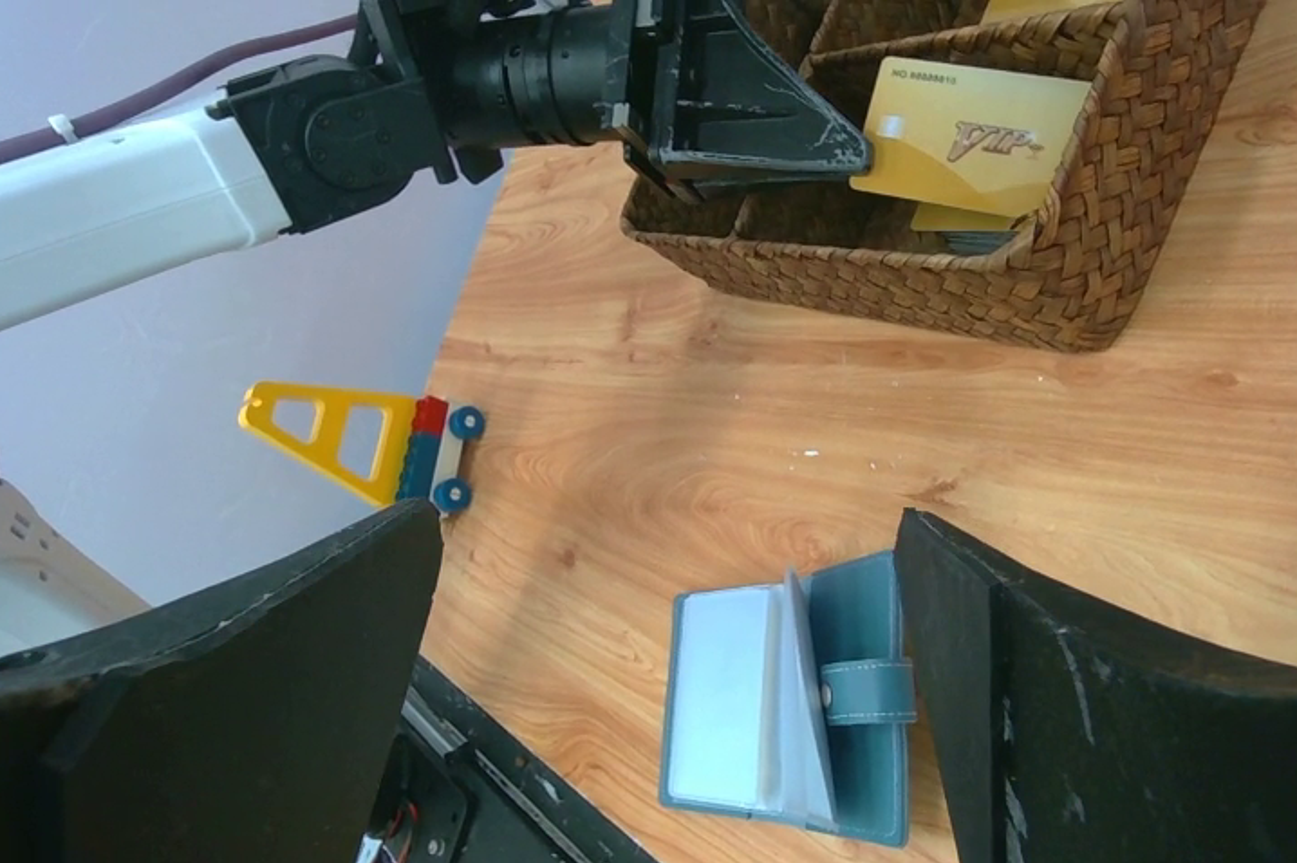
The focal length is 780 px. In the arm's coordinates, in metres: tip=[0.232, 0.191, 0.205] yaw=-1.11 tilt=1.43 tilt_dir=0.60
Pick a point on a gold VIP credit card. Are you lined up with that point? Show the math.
Gold VIP credit card: pixel (970, 125)
Going straight down, the gripper lands at: (1068, 665)
Error right in the picture ≈ 0.036 m (as if seen from straight overhead; perspective puts the point's pixel left of the landing spot)
Error up in the picture ≈ 0.182 m
Picture right, in the arm's axes = (cos(yaw), sin(yaw)) = (cos(-1.11), sin(-1.11)) = (0.445, -0.896)
Picture up, in the arm's axes = (-sin(yaw), cos(yaw)) = (0.896, 0.445)
Move = error right × picture right + error up × picture up = 0.036 × (0.445, -0.896) + 0.182 × (0.896, 0.445) = (0.179, 0.049) m
Goal = tip + move = (0.232, 0.191) + (0.179, 0.049) = (0.411, 0.240) m
Length of the move = √(0.179² + 0.049²) = 0.186 m
Lined up (within 0.02 m)? 0.186 ≥ 0.02, so no
